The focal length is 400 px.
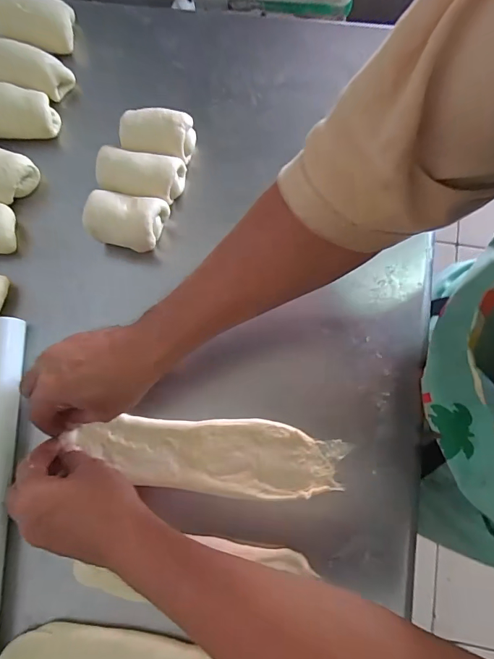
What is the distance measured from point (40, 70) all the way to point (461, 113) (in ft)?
1.498

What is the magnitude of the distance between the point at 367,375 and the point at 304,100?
32.7 cm

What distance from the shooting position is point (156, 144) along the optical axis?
1.428 ft

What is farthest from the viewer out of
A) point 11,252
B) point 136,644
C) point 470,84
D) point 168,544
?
point 11,252

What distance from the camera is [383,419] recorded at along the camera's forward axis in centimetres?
39.2

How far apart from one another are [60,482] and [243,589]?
157 mm

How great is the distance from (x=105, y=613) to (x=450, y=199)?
431mm

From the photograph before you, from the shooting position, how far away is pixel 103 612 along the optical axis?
0.354 metres

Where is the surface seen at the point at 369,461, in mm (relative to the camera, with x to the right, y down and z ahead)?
(116, 126, 383)

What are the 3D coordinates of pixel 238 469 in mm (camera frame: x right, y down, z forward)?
(-8, 132, 375)

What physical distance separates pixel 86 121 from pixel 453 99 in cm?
43.7

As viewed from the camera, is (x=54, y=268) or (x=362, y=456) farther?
(x=54, y=268)

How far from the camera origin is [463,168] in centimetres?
22.7

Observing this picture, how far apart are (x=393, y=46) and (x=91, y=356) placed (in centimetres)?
27.6

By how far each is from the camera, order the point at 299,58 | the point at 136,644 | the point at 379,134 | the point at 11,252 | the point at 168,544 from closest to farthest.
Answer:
the point at 379,134 < the point at 168,544 < the point at 136,644 < the point at 11,252 < the point at 299,58

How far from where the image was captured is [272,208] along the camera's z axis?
0.272 metres

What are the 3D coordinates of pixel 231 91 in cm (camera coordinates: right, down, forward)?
(-1.9, -28.1, 49.3)

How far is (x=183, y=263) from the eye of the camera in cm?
46.0

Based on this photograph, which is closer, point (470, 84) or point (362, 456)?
point (470, 84)

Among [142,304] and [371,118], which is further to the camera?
[142,304]

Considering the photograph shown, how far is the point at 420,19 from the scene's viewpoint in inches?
8.50

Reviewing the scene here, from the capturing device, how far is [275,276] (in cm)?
28.3

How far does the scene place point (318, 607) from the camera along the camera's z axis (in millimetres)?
232
